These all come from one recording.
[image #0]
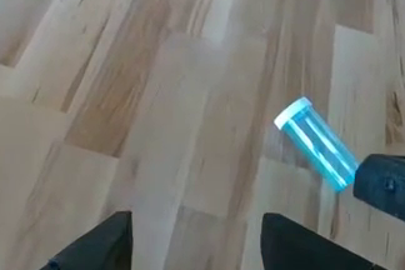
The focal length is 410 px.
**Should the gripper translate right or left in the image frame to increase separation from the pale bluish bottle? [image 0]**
Left.

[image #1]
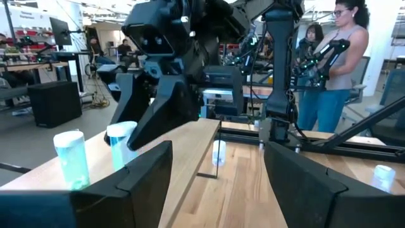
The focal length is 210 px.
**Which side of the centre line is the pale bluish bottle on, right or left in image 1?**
Left.

